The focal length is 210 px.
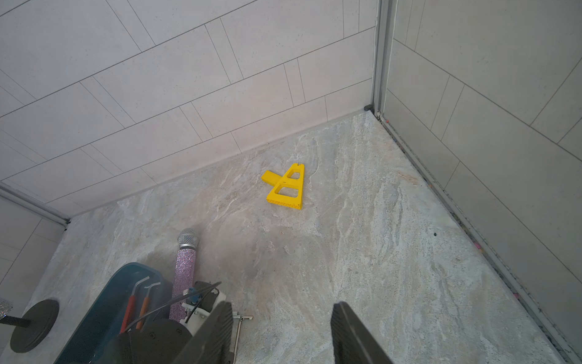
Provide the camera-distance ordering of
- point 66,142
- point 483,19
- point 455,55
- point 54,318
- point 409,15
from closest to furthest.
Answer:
point 483,19
point 455,55
point 409,15
point 54,318
point 66,142

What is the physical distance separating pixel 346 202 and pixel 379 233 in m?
0.094

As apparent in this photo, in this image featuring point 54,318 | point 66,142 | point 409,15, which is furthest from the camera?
point 66,142

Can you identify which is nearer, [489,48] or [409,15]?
[489,48]

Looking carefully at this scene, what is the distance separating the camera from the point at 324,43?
534 mm

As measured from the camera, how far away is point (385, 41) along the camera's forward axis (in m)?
0.531

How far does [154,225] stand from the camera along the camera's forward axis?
0.598 m

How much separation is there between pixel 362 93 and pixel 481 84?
326mm

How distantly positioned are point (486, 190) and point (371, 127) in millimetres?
298

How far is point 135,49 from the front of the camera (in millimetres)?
471

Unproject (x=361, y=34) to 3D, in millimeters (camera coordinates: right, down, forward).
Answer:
(174, -339, 535)

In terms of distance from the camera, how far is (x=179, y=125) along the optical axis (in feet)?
1.992

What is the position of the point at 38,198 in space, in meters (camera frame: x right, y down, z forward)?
(-0.896, 0.053, 0.691)

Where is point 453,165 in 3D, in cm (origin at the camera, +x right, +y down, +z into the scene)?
(33.4, -3.1, 44.2)

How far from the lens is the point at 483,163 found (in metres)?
0.374

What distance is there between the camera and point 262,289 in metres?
0.417

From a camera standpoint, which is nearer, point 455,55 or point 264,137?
point 455,55

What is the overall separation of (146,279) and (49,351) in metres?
0.267

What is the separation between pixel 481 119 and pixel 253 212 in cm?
48.0

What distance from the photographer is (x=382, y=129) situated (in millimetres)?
589

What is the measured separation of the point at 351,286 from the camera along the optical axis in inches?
15.05

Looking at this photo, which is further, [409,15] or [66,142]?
[66,142]

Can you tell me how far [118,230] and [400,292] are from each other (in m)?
0.787
